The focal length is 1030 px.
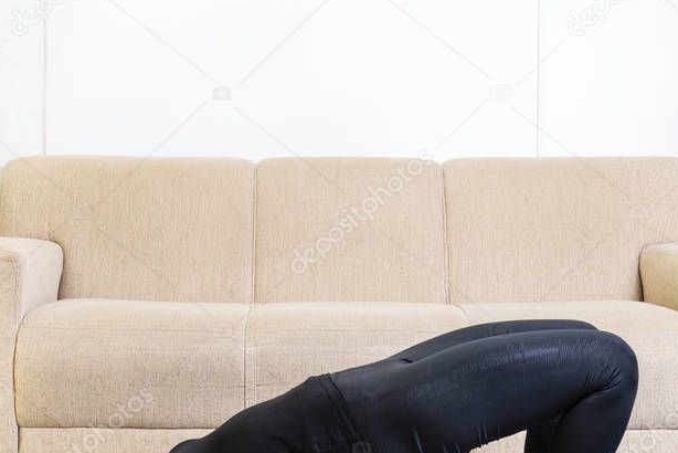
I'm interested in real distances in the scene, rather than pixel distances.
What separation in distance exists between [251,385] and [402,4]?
1.61 m

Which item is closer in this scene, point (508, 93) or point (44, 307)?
point (44, 307)

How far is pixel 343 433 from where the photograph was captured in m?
1.76

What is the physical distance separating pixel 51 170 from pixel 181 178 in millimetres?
394

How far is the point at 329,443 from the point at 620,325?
38.5 inches

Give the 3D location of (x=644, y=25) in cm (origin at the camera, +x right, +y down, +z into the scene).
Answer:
(102, -67, 352)

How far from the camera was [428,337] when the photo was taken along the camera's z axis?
2443 mm

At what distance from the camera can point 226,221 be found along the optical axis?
3.08 meters

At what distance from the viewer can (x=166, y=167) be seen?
3145 mm

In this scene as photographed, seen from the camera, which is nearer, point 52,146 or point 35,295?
point 35,295

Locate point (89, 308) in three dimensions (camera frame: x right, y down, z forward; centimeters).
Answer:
(-62, 21, 256)

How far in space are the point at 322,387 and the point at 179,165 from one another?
150cm

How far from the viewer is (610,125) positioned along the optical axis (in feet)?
11.5

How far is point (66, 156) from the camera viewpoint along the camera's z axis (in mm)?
3157

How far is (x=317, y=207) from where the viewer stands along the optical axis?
311 centimetres

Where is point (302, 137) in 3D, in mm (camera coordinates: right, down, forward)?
(-124, -295, 3454)

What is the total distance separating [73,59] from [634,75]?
1.87 metres

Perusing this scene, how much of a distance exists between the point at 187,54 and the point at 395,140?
2.46 feet

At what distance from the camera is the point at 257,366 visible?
2.39m

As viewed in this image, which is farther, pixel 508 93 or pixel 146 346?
pixel 508 93

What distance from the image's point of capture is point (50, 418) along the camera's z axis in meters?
2.39
